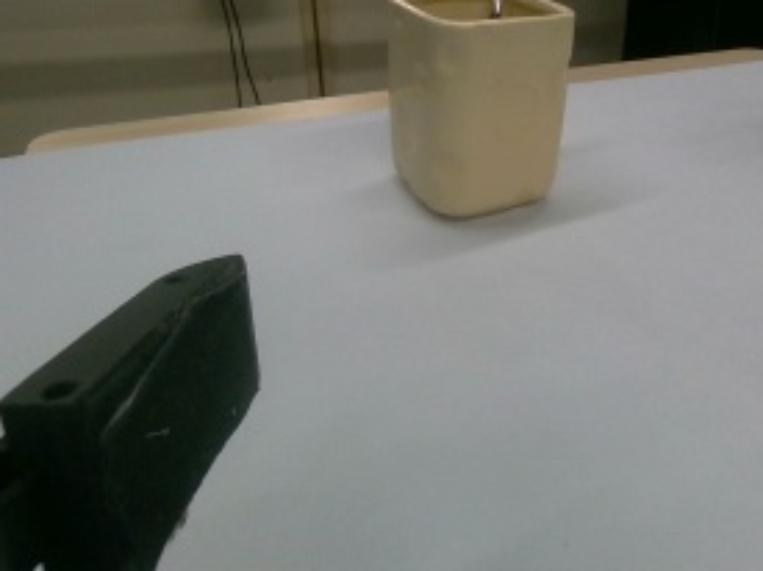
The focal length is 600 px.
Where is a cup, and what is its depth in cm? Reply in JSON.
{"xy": [481, 95], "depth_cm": 29.5}
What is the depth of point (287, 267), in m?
0.296
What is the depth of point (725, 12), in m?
1.468
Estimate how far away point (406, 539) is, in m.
0.181
